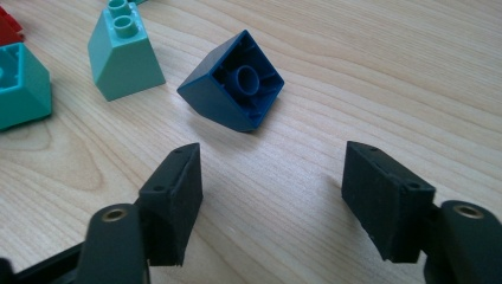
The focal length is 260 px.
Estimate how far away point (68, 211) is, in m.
0.103
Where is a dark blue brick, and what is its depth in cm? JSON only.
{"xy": [233, 83], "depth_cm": 10.9}
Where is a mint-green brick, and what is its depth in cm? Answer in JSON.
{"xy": [123, 56], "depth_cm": 11.8}
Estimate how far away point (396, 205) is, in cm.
6.3
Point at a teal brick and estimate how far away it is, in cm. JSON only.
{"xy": [19, 83], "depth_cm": 10.9}
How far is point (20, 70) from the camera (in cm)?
11.2
